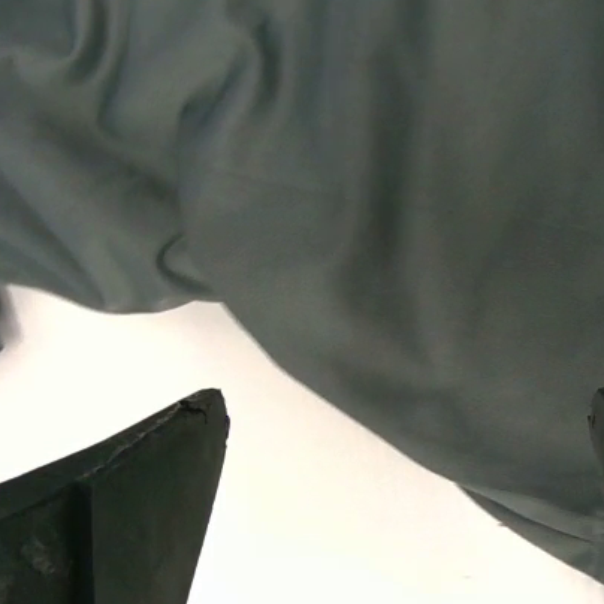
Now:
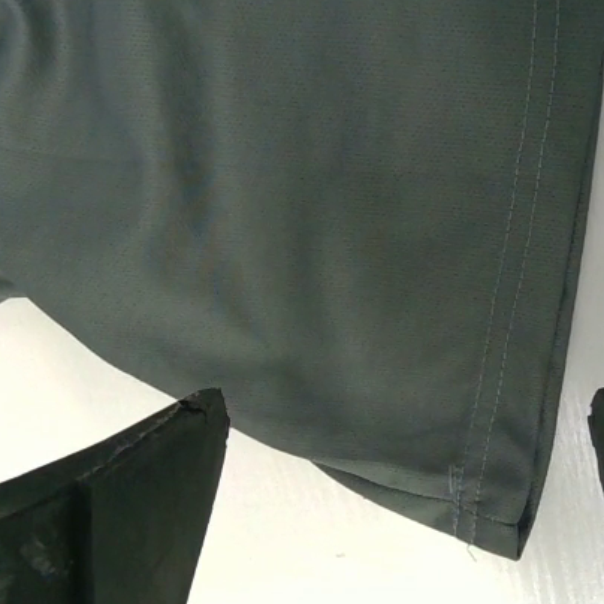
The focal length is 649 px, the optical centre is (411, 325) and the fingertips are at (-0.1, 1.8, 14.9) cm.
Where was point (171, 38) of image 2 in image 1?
[387, 91]
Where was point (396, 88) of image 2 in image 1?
[592, 157]
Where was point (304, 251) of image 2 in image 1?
[482, 293]
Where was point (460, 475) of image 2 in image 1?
out of view
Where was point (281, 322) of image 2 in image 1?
[449, 354]
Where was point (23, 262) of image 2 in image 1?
[224, 272]
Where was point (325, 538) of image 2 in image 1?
[460, 559]
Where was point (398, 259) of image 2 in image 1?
[572, 311]
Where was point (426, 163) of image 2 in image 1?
out of view
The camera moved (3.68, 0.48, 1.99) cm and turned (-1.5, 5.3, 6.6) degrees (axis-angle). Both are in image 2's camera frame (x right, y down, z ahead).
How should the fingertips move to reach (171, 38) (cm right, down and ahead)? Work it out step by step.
Same point in image 1: (387, 91)
Lens distortion: small
With the camera's turn undone = (387, 91) rotated by (1.5, -5.3, -6.6) degrees = (298, 77)
Disparity in x = 298 - 171 = 127 px
Pixels from centre = 298 - 411 = -113 px
Depth = (focal length · move right - pixels from centre · move ahead) / disparity = (649 · 3.68 - (-113) · 1.99) / 127 = (2388.32 - (-224.87)) / 127 = 2613.19 / 127 = 20.6 cm
Right of the camera = (x - centre x) · depth / focal length = (171 - 411) · 20.6 / 649 = -7.6 cm
Down from the camera = (y - centre y) · depth / focal length = (38 - 325) · 20.6 / 649 = -9.1 cm
From the fingertips = (right, down, depth) - fingertips = (-7.6, -9.1, 20.6) - (-0.1, 1.8, 14.9) = (-7.5, -10.9, 5.7) cm
Between the fingers? no
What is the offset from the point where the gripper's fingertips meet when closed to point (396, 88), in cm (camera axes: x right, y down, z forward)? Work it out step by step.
Same point in image 1: (592, 157)
Lens distortion: small
With the camera's turn undone = (592, 157) rotated by (1.5, -5.3, -6.6) degrees = (509, 126)
Disparity in x = 509 - 396 = 113 px
Pixels from centre = 509 - 411 = 98 px
Depth = (focal length · move right - pixels from centre · move ahead) / disparity = (649 · 3.68 - 98 · 1.99) / 113 = (2388.32 - 195.02) / 113 = 2193.3 / 113 = 19.4 cm
Right of the camera = (x - centre x) · depth / focal length = (396 - 411) · 19.4 / 649 = -0.4 cm
Down from the camera = (y - centre y) · depth / focal length = (88 - 325) · 19.4 / 649 = -7.1 cm
From the fingertips = (right, down, depth) - fingertips = (-0.4, -7.1, 19.4) - (-0.1, 1.8, 14.9) = (-0.3, -8.9, 4.5) cm
Between the fingers? no
